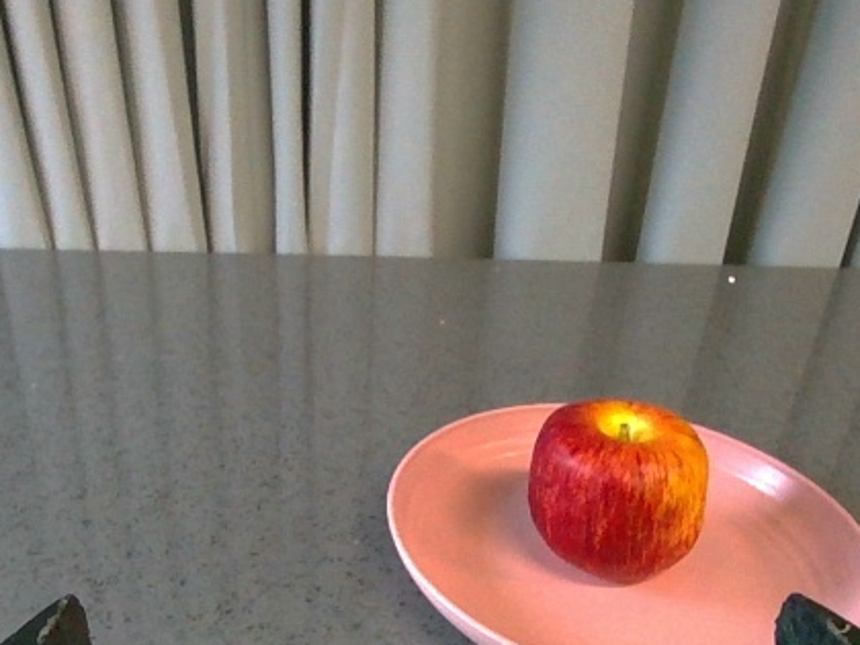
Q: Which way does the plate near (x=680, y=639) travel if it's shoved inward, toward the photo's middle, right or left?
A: Left.
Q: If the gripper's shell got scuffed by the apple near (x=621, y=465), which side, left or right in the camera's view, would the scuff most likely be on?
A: Right.
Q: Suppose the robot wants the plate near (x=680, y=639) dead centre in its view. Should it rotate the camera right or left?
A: Right.
